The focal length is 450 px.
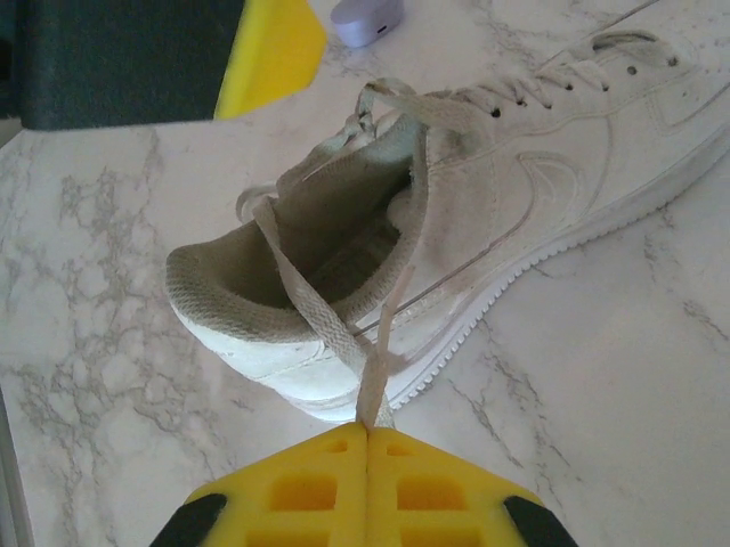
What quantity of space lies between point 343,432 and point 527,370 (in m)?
0.138

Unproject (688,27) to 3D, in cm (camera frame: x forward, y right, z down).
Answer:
(18.0, 13.1, -10.1)

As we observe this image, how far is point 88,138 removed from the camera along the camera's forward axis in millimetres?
453

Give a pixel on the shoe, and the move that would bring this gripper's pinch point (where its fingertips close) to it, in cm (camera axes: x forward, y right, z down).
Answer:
(536, 171), offset (6.7, 6.1, -7.4)

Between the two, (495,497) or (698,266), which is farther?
(698,266)

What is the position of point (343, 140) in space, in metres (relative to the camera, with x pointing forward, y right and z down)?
(0.166, -0.008, -0.050)

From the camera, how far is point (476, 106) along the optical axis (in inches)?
5.82

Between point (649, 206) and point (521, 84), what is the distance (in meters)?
0.094

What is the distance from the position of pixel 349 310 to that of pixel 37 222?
1.330ft

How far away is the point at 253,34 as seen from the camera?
0.296 feet

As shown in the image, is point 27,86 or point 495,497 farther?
point 27,86

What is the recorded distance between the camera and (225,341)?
13.1 cm

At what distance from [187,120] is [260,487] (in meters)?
0.074

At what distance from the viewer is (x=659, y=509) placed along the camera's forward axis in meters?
0.161

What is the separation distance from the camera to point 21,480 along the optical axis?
0.274m

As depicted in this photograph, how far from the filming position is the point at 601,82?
16.5cm

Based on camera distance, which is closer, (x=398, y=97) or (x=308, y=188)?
(x=398, y=97)

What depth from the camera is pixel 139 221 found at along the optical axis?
35.5 centimetres
